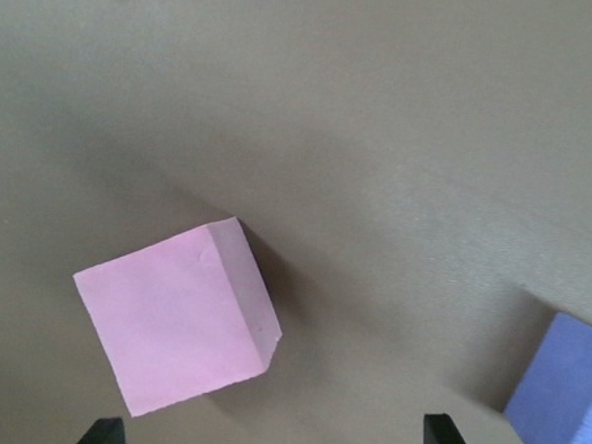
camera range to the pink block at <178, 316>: 198 mm
